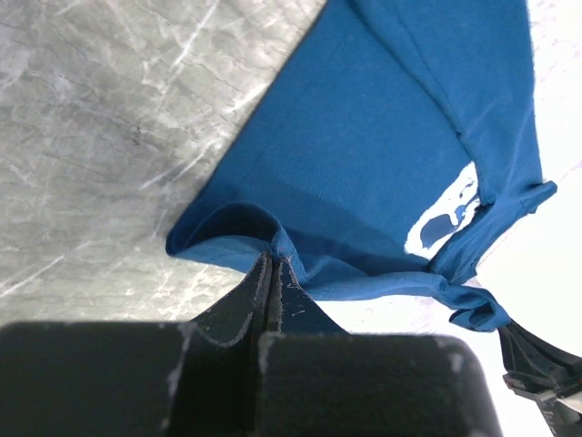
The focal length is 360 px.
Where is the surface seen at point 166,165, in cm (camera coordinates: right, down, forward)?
(-5.9, -2.7, 17.1)

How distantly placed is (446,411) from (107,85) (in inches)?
5.93

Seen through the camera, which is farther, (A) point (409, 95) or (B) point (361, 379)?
(A) point (409, 95)

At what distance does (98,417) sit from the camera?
0.094 ft

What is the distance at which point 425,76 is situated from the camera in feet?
0.76

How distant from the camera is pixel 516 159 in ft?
1.37

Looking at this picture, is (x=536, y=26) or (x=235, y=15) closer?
(x=235, y=15)

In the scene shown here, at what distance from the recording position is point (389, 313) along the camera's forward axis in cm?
54.2

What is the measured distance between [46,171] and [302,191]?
0.470 feet

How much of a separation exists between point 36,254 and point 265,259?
10.9cm

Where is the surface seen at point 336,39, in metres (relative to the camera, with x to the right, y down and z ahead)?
(0.024, -0.092, 0.180)

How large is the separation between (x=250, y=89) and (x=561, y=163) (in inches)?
24.91

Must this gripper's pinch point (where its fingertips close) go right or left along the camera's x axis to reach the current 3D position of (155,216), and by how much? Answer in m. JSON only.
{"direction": "left", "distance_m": 0.064}

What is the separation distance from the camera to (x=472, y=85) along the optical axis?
267 millimetres

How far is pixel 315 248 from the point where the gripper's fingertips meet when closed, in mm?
138

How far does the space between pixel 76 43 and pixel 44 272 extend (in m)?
0.11

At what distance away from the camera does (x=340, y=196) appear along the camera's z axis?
0.27 meters

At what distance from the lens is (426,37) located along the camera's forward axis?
0.21m

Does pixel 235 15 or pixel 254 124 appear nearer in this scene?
pixel 235 15

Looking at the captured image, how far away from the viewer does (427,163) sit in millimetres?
316

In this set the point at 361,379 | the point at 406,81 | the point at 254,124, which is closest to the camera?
the point at 361,379

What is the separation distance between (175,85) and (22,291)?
4.80 inches

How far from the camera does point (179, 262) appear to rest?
21.6cm

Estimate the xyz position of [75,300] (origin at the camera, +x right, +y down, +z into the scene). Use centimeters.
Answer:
(-11.5, 4.3, 18.9)

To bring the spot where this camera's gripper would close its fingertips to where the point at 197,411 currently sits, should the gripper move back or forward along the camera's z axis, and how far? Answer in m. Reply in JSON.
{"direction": "back", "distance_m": 0.108}

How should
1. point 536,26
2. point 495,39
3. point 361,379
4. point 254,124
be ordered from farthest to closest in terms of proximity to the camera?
point 536,26, point 495,39, point 254,124, point 361,379

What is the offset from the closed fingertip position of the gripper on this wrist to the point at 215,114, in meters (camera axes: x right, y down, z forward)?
(-0.029, -0.068, 0.020)
